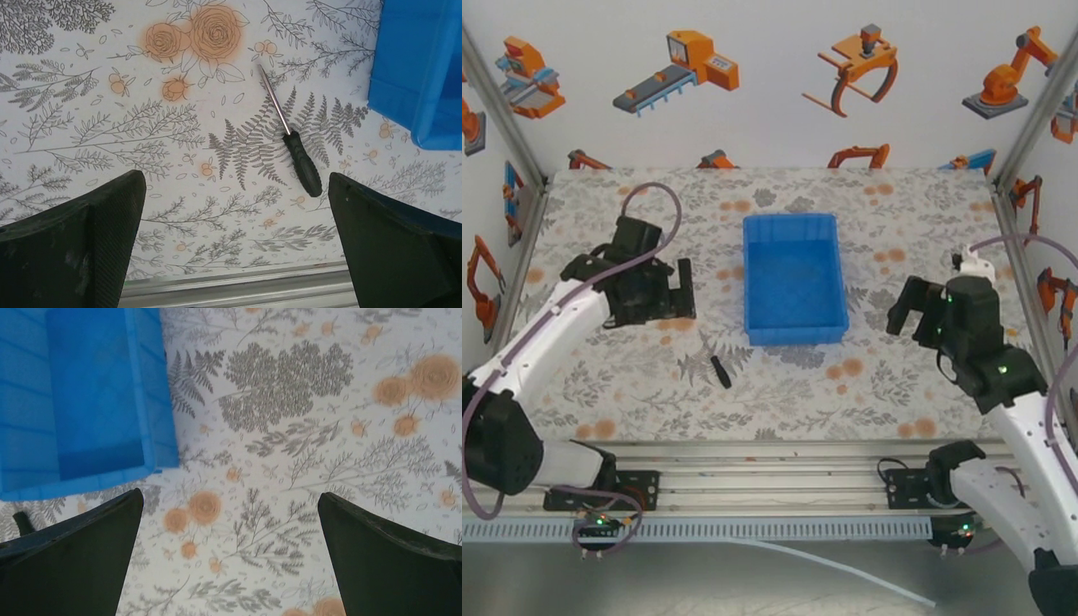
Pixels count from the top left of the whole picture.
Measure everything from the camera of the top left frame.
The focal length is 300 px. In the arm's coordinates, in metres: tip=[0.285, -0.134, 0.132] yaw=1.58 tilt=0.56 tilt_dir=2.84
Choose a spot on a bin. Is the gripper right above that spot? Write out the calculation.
Bin: pixel (426, 47)
Spot straight below the gripper: (210, 115)
Gap right in the picture ≈ 0.142 m
Gap up in the picture ≈ 0.058 m
Picture right, in the arm's axes = (cos(yaw), sin(yaw)) = (cos(1.58), sin(1.58)) = (-0.009, 1.000)
Picture up, in the arm's axes = (-sin(yaw), cos(yaw)) = (-1.000, -0.009)
Move = gap right × picture right + gap up × picture up = 0.142 × (-0.009, 1.000) + 0.058 × (-1.000, -0.009) = (-0.059, 0.141) m
Goal = tip + move = (0.285, -0.134) + (-0.059, 0.141) = (0.226, 0.007) m
Length of the move = √((-0.059)² + 0.141²) = 0.153 m
Lined up (within 0.02 m)? 0.153 ≥ 0.02, so no
